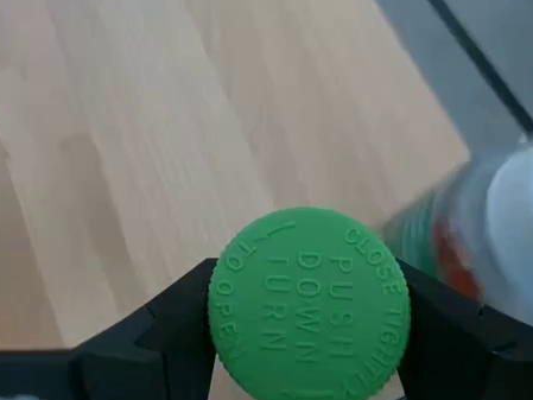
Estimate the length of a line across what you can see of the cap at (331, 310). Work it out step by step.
Actual span ≈ 4.0 cm
Opposite edges: (209, 310), (408, 310)
Span in pixels = 408 − 209 = 199 px
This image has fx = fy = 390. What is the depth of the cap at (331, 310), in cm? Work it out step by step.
Distance from the camera = focal length × actual span / span in pixels = 390 × 4.0 / 199 = 7.8 cm
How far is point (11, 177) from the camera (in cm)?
33.6
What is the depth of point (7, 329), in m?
0.297
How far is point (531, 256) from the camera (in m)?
0.103
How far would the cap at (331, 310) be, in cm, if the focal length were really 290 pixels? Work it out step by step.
Distance from the camera = focal length × actual span / span in pixels = 290 × 4.0 / 199 = 5.8 cm
